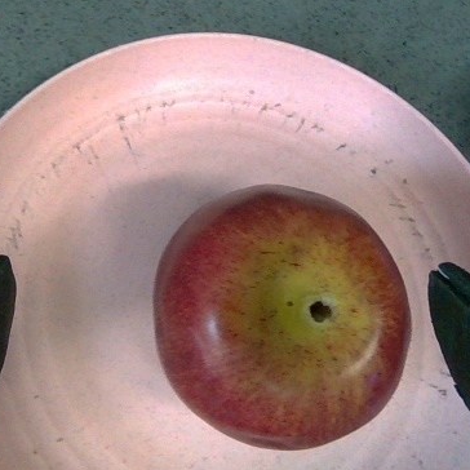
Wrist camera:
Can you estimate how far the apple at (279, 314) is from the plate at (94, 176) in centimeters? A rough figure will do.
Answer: 11 centimeters.
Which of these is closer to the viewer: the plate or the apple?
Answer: The apple.
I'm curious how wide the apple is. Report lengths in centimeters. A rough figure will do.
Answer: 7 centimeters.
